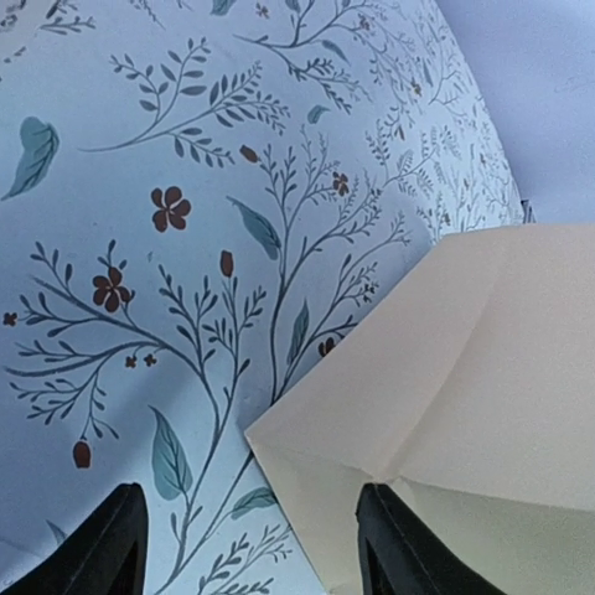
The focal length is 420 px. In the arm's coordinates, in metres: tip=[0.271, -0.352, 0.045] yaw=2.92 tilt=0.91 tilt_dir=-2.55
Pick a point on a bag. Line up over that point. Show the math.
Bag: pixel (487, 393)
Going straight down, the gripper lands at: (162, 469)
Gap right in the picture ≈ 0.067 m
Gap up in the picture ≈ 0.023 m
Picture right, in the arm's axes = (cos(yaw), sin(yaw)) = (cos(2.92), sin(2.92)) = (-0.976, 0.220)
Picture up, in the arm's axes = (-sin(yaw), cos(yaw)) = (-0.220, -0.976)
Move = gap right × picture right + gap up × picture up = 0.067 × (-0.976, 0.220) + 0.023 × (-0.220, -0.976) = (-0.070, -0.008) m
Goal = tip + move = (0.271, -0.352) + (-0.070, -0.008) = (0.201, -0.360) m
Length of the move = √((-0.070)² + (-0.008)²) = 0.070 m
Lined up before the move (within 0.02 m)? 0.070 ≥ 0.02, so no
